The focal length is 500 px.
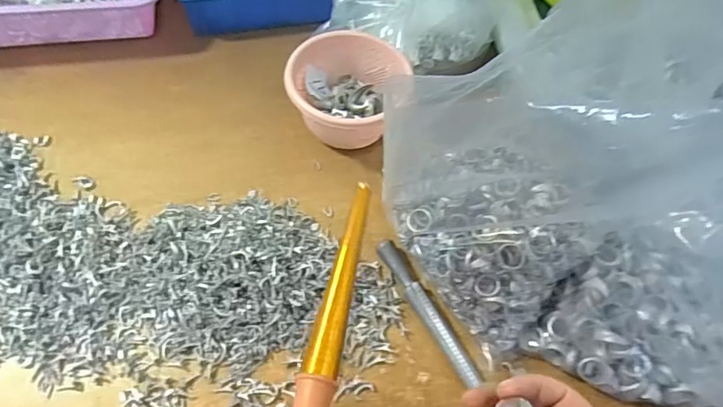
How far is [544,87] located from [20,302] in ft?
2.043

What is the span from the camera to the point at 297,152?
0.641m

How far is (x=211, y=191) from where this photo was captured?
0.600 m

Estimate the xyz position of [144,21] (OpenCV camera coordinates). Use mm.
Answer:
(-305, -256, 704)

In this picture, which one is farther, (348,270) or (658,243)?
(658,243)

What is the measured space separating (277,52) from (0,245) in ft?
1.357

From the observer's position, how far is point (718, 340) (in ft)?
1.646

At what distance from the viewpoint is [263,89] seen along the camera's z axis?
27.19 inches

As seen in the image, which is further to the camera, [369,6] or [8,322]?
[369,6]

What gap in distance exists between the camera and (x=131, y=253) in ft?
1.773

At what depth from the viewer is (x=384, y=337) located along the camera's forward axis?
0.522m

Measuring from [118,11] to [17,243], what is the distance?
364 millimetres

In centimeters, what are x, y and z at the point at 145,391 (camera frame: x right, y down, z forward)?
(-20.7, 18.0, 47.8)

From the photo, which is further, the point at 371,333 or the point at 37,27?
the point at 37,27

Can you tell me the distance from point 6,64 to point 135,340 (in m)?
0.439

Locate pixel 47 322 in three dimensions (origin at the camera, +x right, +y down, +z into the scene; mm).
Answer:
(-313, 119, 499)

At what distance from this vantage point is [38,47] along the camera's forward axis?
0.681 metres

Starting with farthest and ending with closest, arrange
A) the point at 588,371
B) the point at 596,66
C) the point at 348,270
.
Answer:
the point at 596,66
the point at 588,371
the point at 348,270

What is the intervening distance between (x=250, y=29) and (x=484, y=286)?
499 mm

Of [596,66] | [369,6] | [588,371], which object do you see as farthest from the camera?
[369,6]

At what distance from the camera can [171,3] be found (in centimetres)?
71.1

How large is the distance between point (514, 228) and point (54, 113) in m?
0.573

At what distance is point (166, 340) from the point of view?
0.500 metres
